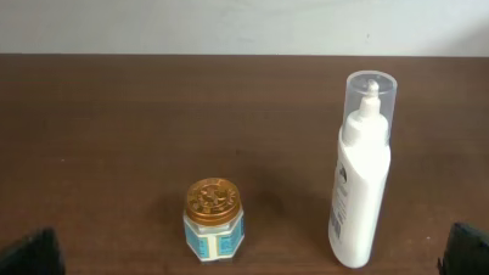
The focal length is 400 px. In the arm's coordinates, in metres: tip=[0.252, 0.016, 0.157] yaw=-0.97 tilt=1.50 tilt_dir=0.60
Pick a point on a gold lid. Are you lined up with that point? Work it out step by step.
Gold lid: at (213, 203)
Going straight down, the gripper lands: below the picture
Offset right in the picture ≈ -0.030 m
Offset up in the picture ≈ 0.138 m
Picture right, in the arm's axes = (cos(yaw), sin(yaw)) = (cos(-0.97), sin(-0.97)) = (0.565, -0.825)
Picture up, in the arm's axes = (-sin(yaw), cos(yaw)) = (0.825, 0.565)
Move = offset right · picture right + offset up · picture up = -0.030 · (0.565, -0.825) + 0.138 · (0.825, 0.565) = (0.097, 0.103) m
Goal = tip + move = (0.252, 0.016) + (0.097, 0.103) = (0.349, 0.119) m
Distance to move = √(0.097² + 0.103²) = 0.141 m
Lined up (within 0.02 m)? 0.141 ≥ 0.02, so no
